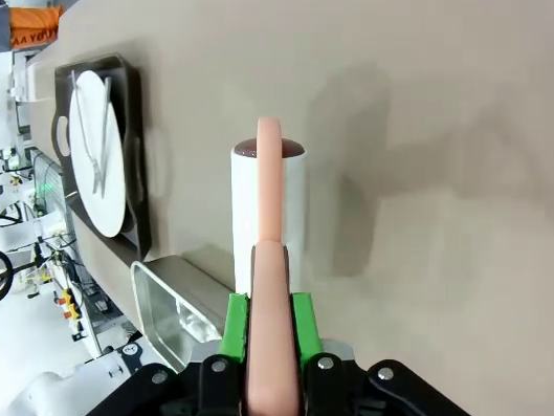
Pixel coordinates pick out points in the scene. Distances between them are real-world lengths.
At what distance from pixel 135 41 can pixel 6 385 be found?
3.226 meters

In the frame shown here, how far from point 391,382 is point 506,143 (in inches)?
5.26

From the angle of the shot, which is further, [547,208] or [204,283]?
[204,283]

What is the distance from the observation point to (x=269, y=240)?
184 mm

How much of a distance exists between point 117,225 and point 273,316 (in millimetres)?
436

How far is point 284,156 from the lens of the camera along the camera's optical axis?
203 mm

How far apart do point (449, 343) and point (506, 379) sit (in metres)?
0.045

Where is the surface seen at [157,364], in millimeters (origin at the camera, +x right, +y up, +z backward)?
(-38, -49, -110)

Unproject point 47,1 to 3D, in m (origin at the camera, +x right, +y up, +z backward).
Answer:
(-2.681, 2.455, -3.410)

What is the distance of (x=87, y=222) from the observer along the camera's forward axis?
0.628 metres

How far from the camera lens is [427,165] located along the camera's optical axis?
20.0 cm

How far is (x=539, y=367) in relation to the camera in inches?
6.56

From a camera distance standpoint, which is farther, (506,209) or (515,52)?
(506,209)

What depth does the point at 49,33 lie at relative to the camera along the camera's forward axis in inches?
93.57

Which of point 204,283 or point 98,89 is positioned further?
point 98,89

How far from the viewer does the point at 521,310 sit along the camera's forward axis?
173mm

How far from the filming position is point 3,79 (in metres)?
3.056

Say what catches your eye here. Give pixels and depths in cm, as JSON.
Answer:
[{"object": "roller", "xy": [267, 212], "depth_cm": 18.4}]
